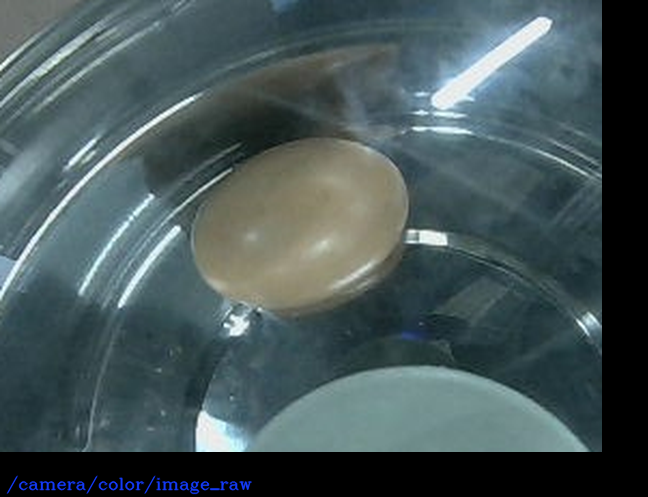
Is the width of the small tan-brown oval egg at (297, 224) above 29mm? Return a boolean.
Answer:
true
